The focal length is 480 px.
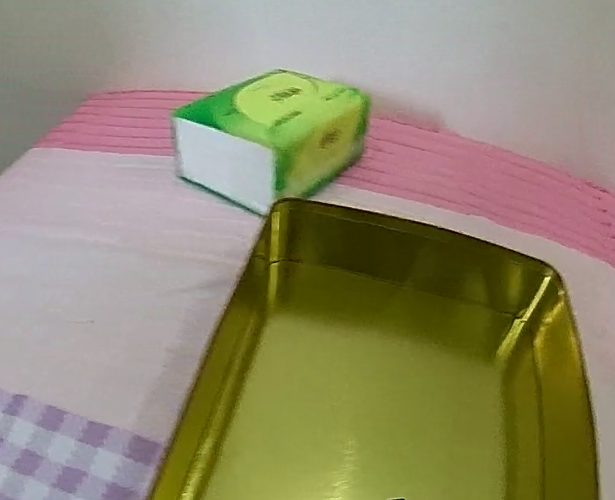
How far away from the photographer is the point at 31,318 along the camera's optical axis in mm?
250

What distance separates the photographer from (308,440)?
0.211 m

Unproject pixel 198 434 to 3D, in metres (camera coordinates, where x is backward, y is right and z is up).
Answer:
(-0.186, -0.045, -0.078)

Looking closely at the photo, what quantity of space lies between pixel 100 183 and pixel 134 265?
11.4 centimetres

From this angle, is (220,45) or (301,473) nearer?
(301,473)

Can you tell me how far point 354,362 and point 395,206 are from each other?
159 mm

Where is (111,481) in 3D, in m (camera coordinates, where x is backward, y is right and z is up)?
(-0.180, -0.085, -0.102)

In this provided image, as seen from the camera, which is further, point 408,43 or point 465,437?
point 408,43

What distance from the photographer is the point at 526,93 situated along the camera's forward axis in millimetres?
439

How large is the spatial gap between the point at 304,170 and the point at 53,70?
39.5 centimetres

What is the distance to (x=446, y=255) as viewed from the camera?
0.901 ft

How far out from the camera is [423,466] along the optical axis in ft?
0.679

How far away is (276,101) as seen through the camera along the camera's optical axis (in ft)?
1.126

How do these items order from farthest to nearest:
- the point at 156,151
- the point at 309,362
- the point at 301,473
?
the point at 156,151, the point at 309,362, the point at 301,473

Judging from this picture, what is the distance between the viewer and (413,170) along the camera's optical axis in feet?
1.363

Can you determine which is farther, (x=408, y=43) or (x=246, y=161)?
(x=408, y=43)

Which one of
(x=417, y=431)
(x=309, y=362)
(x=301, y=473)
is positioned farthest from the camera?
(x=309, y=362)

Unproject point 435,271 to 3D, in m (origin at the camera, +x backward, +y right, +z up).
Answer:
(-0.284, 0.078, -0.010)

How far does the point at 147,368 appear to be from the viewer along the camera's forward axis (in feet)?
0.757

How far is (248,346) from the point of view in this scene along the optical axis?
24.6cm

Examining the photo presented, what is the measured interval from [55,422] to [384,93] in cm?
43.0

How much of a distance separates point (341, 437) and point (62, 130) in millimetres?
414

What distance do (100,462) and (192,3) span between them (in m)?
0.448
